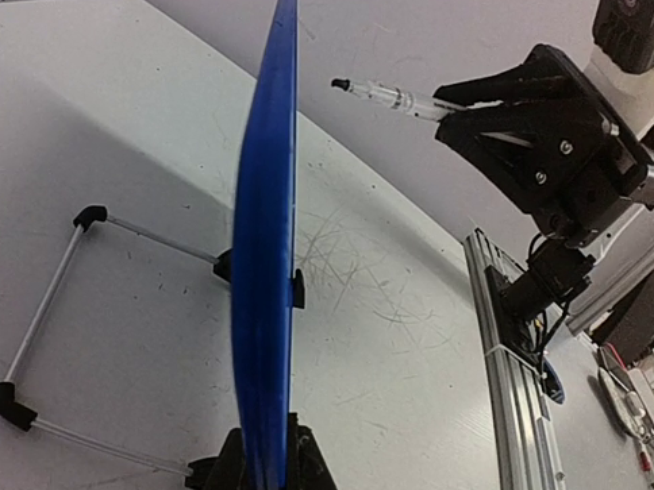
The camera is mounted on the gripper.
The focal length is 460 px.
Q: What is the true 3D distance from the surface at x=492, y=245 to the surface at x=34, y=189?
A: ~73 centimeters.
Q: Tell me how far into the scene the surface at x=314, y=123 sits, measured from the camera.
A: ~71 centimeters.
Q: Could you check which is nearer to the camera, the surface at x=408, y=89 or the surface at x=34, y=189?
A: The surface at x=34, y=189.
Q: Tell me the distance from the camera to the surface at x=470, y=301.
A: ~61 centimeters.
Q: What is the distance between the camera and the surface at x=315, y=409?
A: ~30 centimeters.
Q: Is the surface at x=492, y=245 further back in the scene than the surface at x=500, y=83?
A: Yes.
